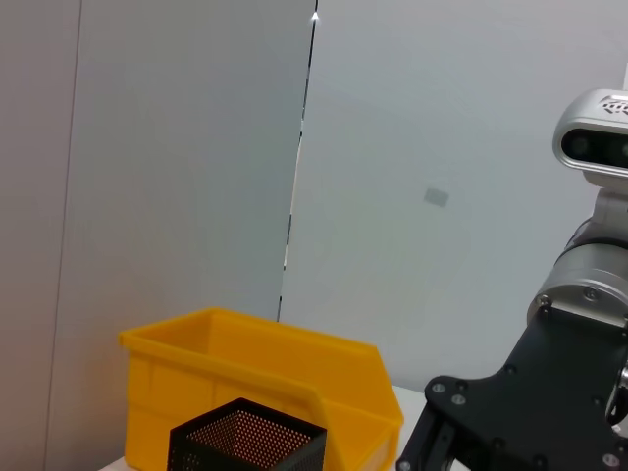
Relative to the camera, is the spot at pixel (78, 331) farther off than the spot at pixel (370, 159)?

Nope.

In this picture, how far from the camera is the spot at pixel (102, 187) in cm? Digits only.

51.7

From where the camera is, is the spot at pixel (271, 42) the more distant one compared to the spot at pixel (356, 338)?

Nope.

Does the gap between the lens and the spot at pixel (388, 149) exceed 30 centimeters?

Yep.

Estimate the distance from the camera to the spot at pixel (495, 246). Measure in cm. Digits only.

78.5

